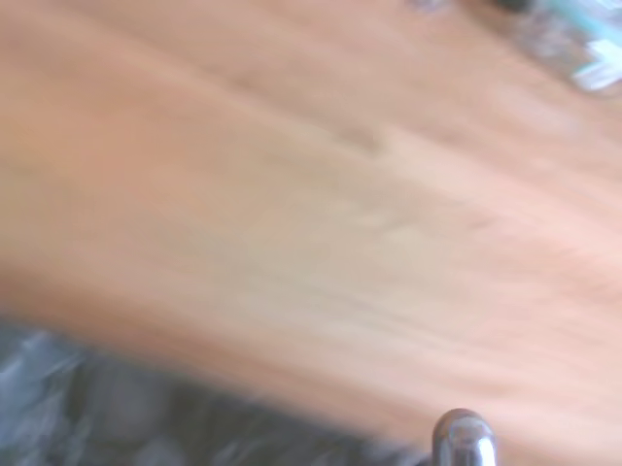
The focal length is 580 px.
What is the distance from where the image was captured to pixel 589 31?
20.31 inches

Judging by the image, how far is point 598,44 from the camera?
0.515m
